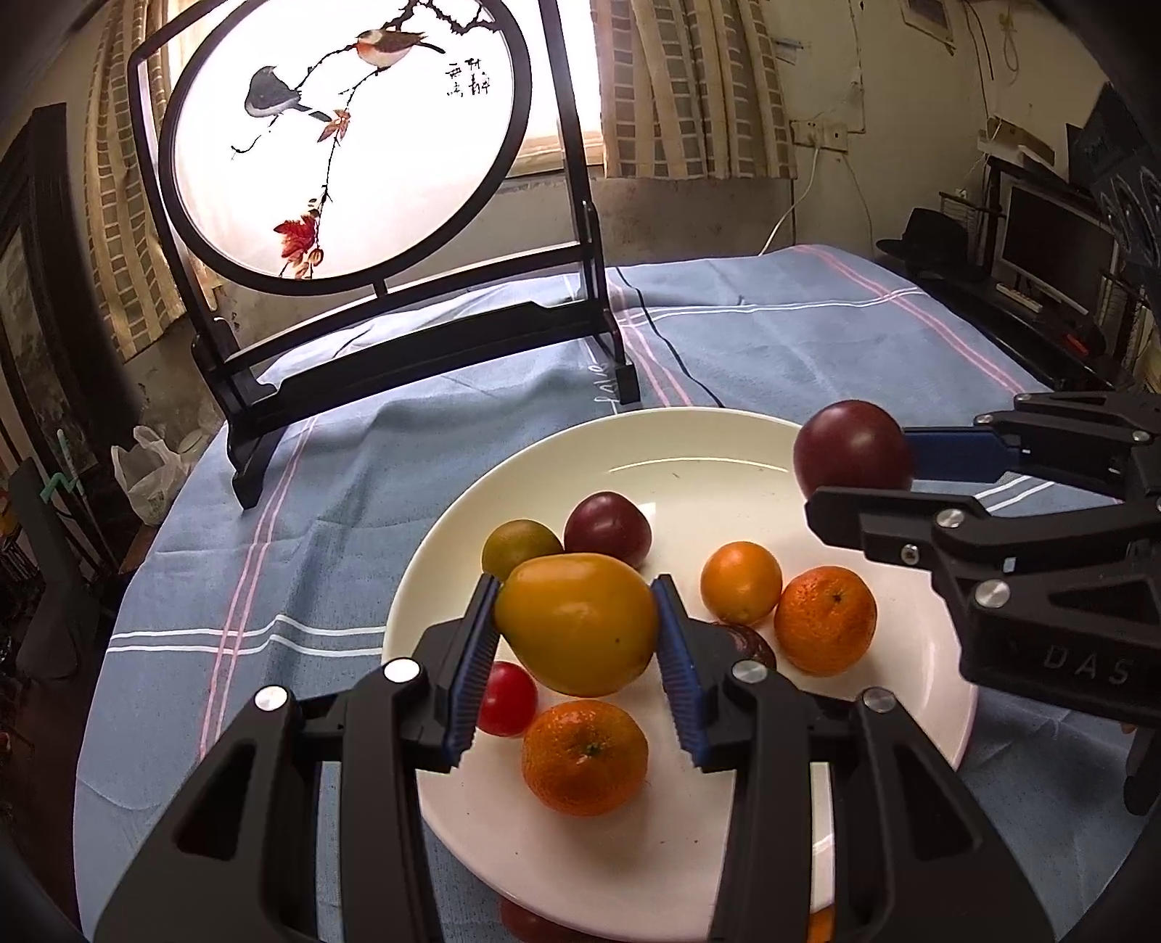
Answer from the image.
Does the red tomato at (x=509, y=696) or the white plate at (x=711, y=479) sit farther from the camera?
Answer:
That would be the white plate.
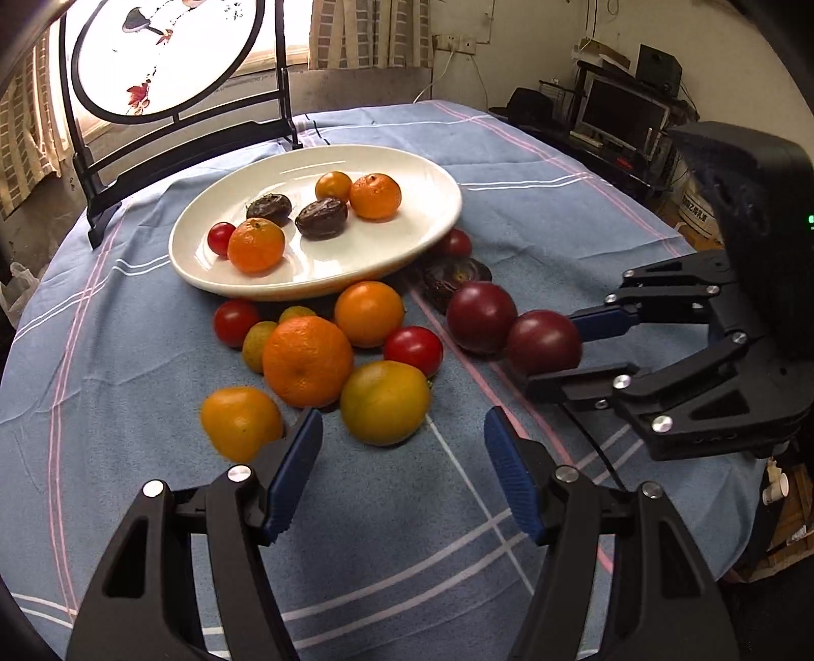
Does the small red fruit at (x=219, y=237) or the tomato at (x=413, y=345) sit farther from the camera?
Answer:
That would be the small red fruit.
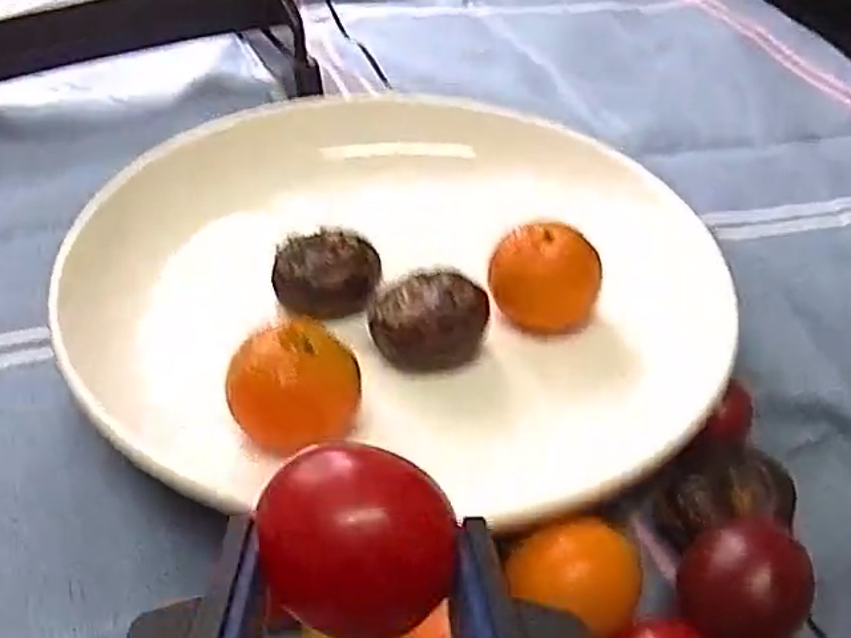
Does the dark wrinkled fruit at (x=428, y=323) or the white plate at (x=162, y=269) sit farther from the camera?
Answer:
That would be the white plate.
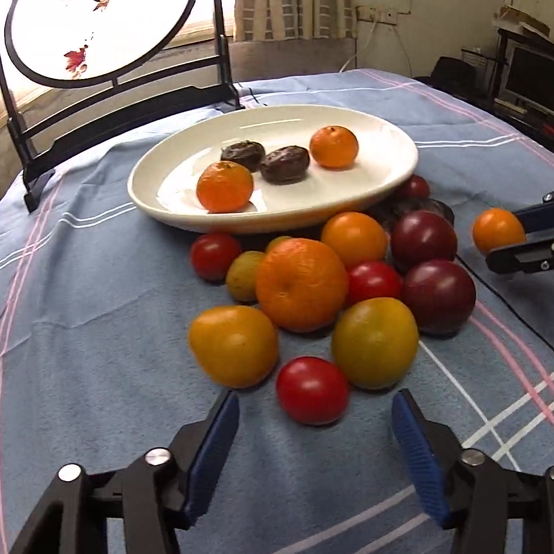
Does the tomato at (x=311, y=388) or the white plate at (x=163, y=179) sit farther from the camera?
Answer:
That would be the white plate.
